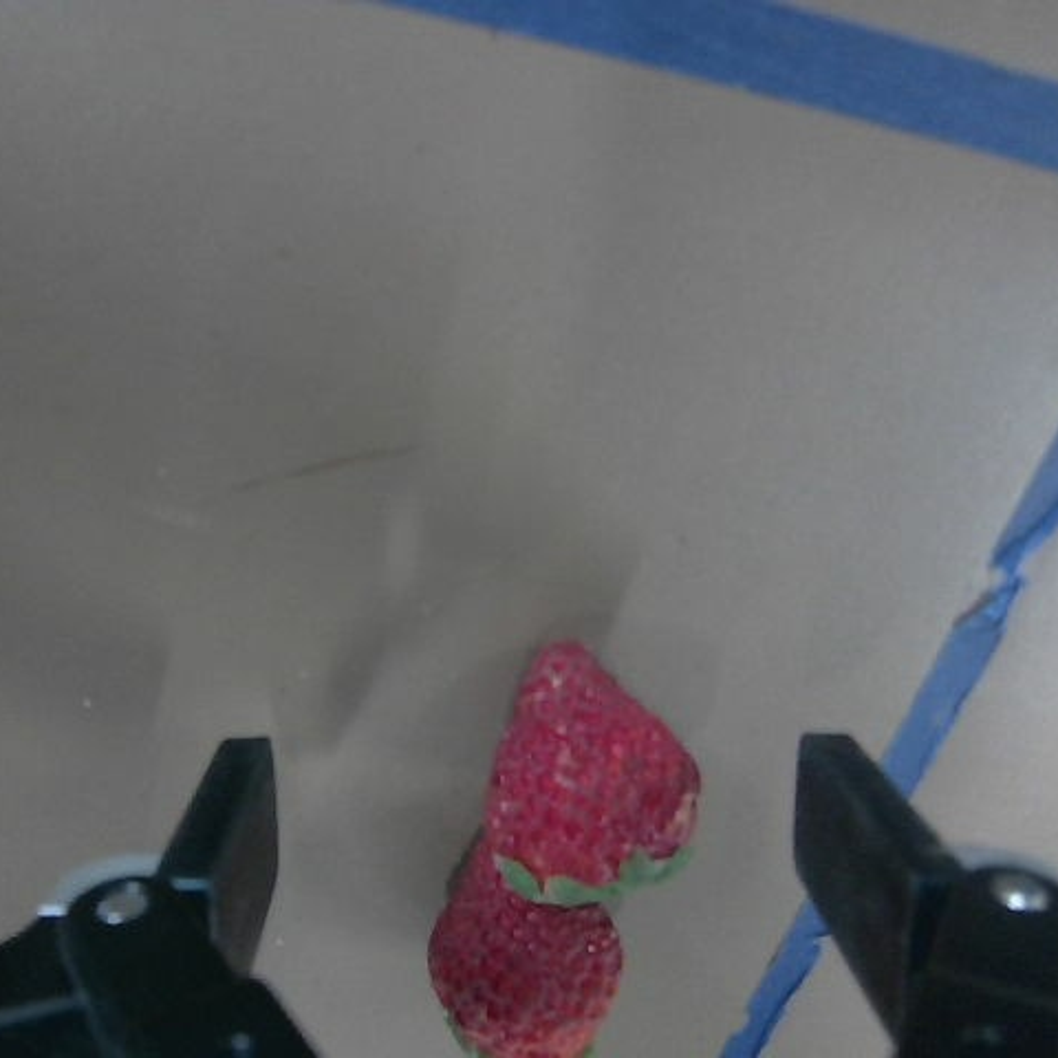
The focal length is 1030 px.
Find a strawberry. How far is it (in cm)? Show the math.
Pixel: (523, 970)
Edge pixels: (434, 926), (604, 1014)
Span in the image = √((604 − 434)² + (1014 − 926)²) = 191 px
True span ≈ 3.0 cm
Depth = focal length × true span ÷ span in the image = 1030 × 3.0 ÷ 191 = 16.2 cm
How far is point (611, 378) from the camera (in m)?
0.140
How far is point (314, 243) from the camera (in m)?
0.126
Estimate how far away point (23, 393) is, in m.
0.130
